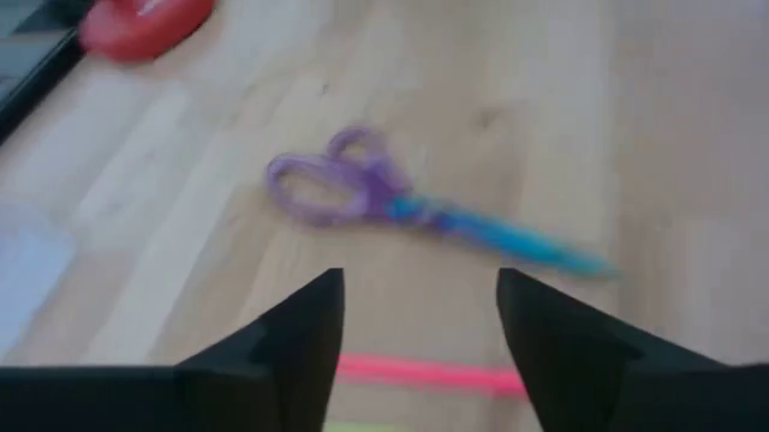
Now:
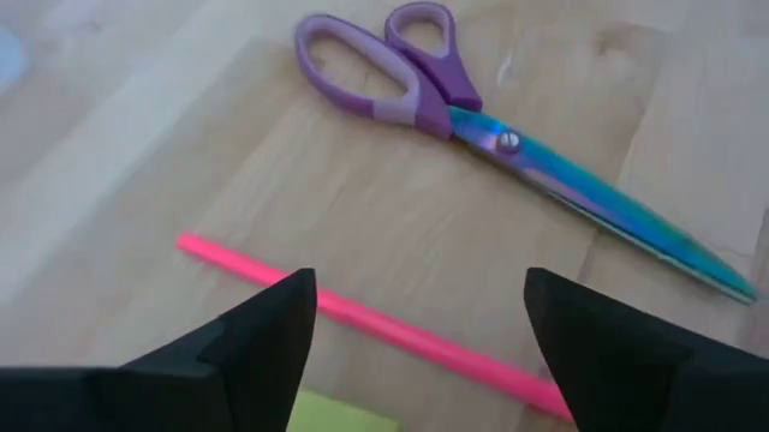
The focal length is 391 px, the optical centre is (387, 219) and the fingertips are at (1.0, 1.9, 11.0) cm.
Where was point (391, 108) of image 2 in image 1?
[349, 211]
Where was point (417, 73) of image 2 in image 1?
[363, 179]
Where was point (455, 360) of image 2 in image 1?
[438, 375]
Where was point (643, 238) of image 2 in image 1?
[537, 254]
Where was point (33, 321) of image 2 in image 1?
out of view
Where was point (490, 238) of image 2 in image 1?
[440, 284]
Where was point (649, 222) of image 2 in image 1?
[540, 242]
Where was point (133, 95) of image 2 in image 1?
[159, 249]
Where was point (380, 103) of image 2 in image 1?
[341, 210]
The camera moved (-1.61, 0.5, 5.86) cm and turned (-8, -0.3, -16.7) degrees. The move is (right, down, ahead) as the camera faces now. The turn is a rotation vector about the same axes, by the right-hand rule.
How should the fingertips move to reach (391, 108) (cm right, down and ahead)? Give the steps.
Match in image 1: (349, 211)
Lens distortion: small
Corrected for the turn = (349, 211) rotated by (8, 0.3, 16.7) degrees = (362, 146)
Disparity in y = 146 - 108 = 38 px
Pixels from centre = 146 - 219 = -73 px
Depth = (focal length * move down - pixels from centre * move ahead) / disparity = (391 * 0.5 - (-73) * 5.86) / 38 = (195.5 - (-427.78)) / 38 = 623.28 / 38 = 16.4 cm
Right of the camera = (x - centre x) * depth / focal length = (391 - 387) * 16.4 / 391 = 0.2 cm
Down from the camera = (y - centre y) * depth / focal length = (108 - 219) * 16.4 / 391 = -4.7 cm
Offset = (right, down, depth) - fingertips = (0.2, -4.7, 16.4) - (1.0, 1.9, 11.0) = (-0.8, -6.6, 5.4) cm
If I closed now, would that point be between the fingertips? no
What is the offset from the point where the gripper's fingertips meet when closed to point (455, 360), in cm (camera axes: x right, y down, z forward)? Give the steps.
Match in image 1: (438, 375)
Lens distortion: small
Corrected for the turn = (438, 375) rotated by (8, 0.3, 16.7) degrees = (400, 323)
Disparity in x = 400 - 455 = -55 px
Pixels from centre = 400 - 387 = 13 px
Depth = (focal length * move right - pixels from centre * move ahead) / disparity = (391 * (-1.61) - 13 * 5.86) / (-55) = (-629.51 - 76.18) / (-55) = -705.69 / (-55) = 12.8 cm
Right of the camera = (x - centre x) * depth / focal length = (455 - 387) * 12.8 / 391 = 2.2 cm
Down from the camera = (y - centre y) * depth / focal length = (360 - 219) * 12.8 / 391 = 4.6 cm
Offset = (right, down, depth) - fingertips = (2.2, 4.6, 12.8) - (1.0, 1.9, 11.0) = (1.2, 2.7, 1.8) cm
If I closed now, would that point be between the fingertips? no
